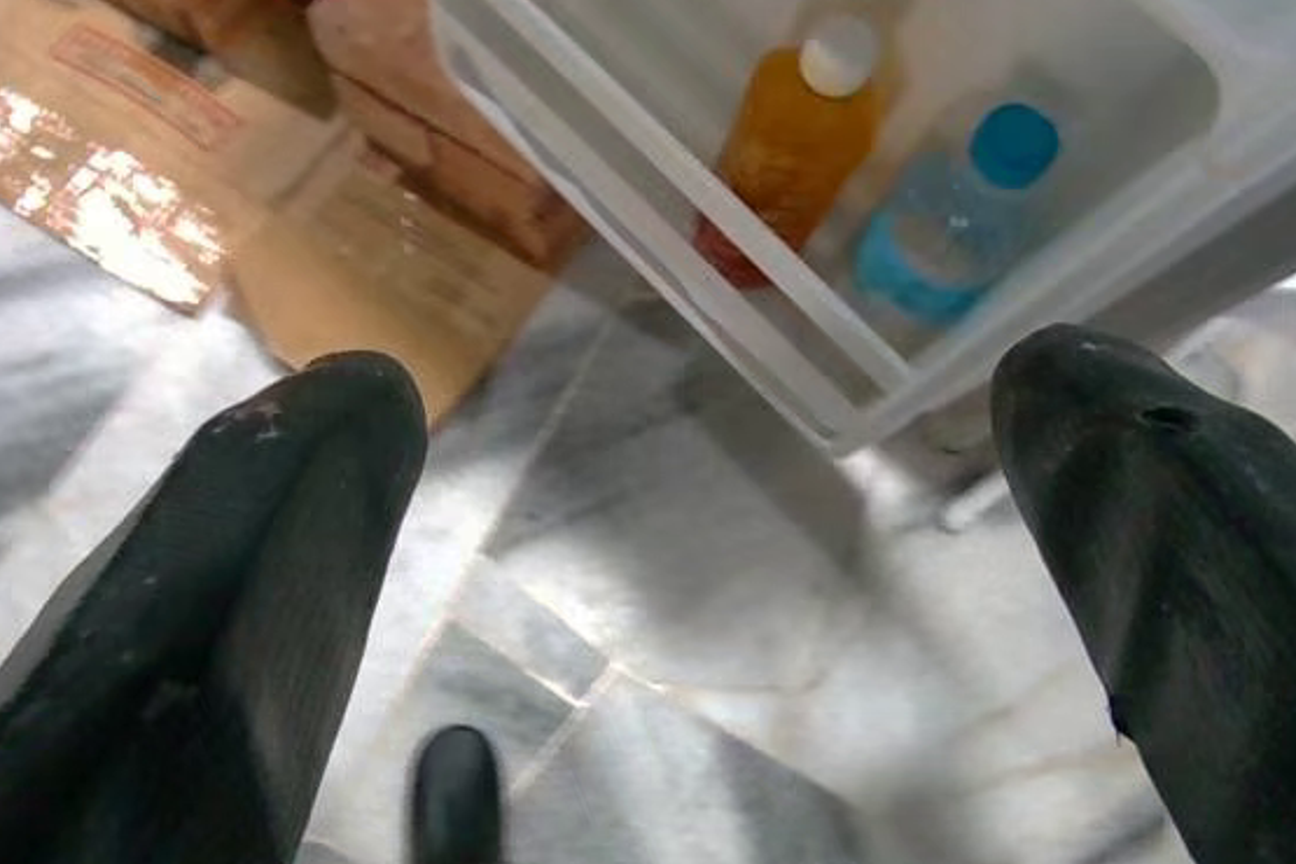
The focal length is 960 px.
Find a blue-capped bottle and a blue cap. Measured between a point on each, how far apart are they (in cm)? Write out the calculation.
Blue-capped bottle: pixel (956, 223), depth ≈ 41.6 cm
Blue cap: pixel (1012, 150), depth ≈ 37.8 cm
Gap across the image ≈ 2.6 cm
Depth gap = 41.6 − 37.8 = 3.8 cm
Total distance = √(gap across the image² + depth gap²) = √(2.6² + 3.8²) = 4.6 cm
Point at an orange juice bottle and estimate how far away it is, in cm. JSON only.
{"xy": [804, 129], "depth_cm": 43.0}
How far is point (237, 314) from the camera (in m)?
0.795
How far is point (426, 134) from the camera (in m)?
0.740
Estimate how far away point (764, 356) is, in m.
0.517
